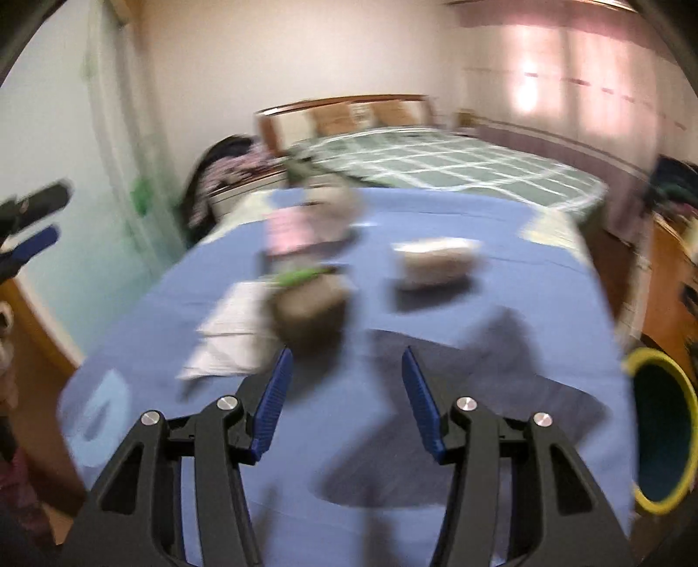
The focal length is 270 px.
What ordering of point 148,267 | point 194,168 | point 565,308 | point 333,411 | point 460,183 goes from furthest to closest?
point 194,168, point 460,183, point 148,267, point 565,308, point 333,411

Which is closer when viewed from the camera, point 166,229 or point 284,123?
point 166,229

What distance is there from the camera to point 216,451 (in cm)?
5.4

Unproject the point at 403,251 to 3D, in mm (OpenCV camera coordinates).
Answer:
(54, -32, 246)

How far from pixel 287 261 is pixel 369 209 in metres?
0.222

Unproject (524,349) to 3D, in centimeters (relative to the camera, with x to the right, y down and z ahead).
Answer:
(15.4, 5.4, 19.0)

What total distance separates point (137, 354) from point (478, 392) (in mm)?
352

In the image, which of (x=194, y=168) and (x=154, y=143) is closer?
(x=154, y=143)

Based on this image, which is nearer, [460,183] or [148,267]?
[148,267]

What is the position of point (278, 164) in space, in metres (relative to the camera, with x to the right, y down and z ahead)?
(-0.570, -1.044, 2.072)

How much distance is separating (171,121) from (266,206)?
2179 mm

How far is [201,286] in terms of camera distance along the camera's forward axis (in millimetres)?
329

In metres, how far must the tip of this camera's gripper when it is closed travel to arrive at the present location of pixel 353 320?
0.120

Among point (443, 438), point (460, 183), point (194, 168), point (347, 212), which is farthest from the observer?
point (194, 168)

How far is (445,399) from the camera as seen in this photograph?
0.078 metres

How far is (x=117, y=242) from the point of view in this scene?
643mm

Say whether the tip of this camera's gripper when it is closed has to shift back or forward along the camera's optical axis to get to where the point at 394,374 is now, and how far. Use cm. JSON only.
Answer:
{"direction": "forward", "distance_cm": 6.8}

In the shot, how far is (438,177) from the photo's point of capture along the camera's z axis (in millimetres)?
1152

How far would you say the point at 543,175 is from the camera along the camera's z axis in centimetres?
118.2

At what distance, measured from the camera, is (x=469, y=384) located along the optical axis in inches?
6.97

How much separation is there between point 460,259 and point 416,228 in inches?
5.40

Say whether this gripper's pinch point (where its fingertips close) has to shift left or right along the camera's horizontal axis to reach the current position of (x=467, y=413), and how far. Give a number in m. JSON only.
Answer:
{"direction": "right", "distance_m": 0.036}

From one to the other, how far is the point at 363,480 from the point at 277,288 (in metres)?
0.147

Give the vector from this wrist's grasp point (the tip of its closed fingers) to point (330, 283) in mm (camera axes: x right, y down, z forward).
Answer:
(-12, -39, 66)

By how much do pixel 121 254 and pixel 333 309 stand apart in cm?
88.3

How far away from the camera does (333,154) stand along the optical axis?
1809 millimetres

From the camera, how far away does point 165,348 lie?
24.4 cm
